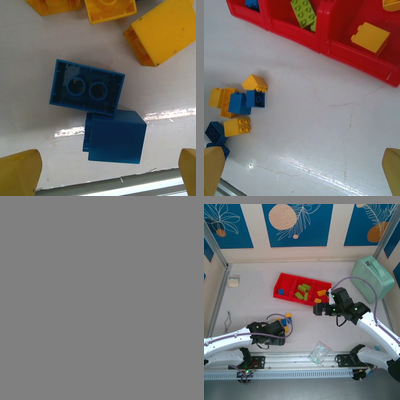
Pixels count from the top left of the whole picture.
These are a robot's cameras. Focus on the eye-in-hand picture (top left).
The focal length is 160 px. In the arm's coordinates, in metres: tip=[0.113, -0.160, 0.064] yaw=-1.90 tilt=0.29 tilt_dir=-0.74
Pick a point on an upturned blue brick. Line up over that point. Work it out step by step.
Upturned blue brick: at (86, 86)
Spot straight below the gripper: (106, 142)
Error right in the picture ≈ -0.013 m
Error up in the picture ≈ 0.038 m
Picture right, in the arm's axes = (cos(yaw), sin(yaw)) = (cos(-1.90), sin(-1.90)) = (-0.323, -0.946)
Picture up, in the arm's axes = (-sin(yaw), cos(yaw)) = (0.946, -0.323)
Move = error right · picture right + error up · picture up = -0.013 · (-0.323, -0.946) + 0.038 · (0.946, -0.323) = (0.040, 0.000) m
New position = tip + move = (0.113, -0.160) + (0.040, 0.000) = (0.153, -0.160) m
Length of the move = √(0.040² + 0.000²) = 0.040 m
Lined up before moving (within 0.02 m)? 0.040 ≥ 0.02, so no
